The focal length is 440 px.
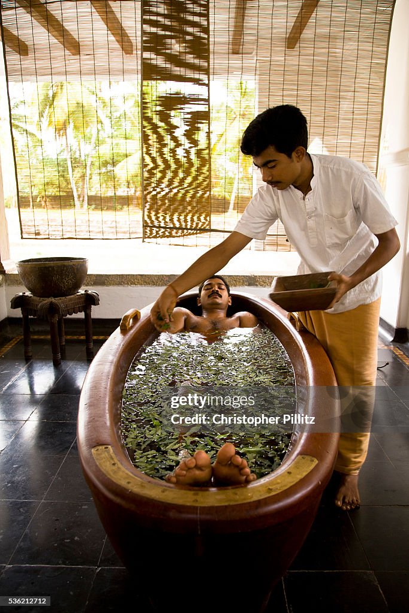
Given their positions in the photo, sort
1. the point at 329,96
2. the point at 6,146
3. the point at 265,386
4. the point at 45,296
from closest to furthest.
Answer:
1. the point at 265,386
2. the point at 45,296
3. the point at 329,96
4. the point at 6,146

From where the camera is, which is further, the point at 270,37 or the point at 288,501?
the point at 270,37

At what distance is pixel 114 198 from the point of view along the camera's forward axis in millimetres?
4231

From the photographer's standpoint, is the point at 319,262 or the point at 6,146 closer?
the point at 319,262

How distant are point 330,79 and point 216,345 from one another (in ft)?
9.32

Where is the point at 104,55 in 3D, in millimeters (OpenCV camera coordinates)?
(-914, -2285, 3978)

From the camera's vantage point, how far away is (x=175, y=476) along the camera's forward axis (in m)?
1.14

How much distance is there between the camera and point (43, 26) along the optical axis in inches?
153

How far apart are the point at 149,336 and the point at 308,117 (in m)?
2.74

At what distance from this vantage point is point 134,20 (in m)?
3.85

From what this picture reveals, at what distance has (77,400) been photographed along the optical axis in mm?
2786

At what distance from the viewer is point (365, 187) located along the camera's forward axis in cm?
167

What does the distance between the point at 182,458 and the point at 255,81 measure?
11.9ft

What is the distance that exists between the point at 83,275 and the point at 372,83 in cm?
303

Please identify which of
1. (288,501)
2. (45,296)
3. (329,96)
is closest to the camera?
(288,501)

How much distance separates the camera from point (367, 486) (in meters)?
1.97

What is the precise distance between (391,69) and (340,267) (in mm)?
3003

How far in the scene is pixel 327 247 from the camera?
1849 millimetres

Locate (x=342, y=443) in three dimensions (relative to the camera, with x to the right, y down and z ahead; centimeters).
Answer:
(60, 59, 190)

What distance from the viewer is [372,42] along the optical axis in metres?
3.80

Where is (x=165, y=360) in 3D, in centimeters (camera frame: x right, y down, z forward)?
(-20, 28, 224)

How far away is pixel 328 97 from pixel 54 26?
2507 mm

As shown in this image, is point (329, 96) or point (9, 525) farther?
point (329, 96)
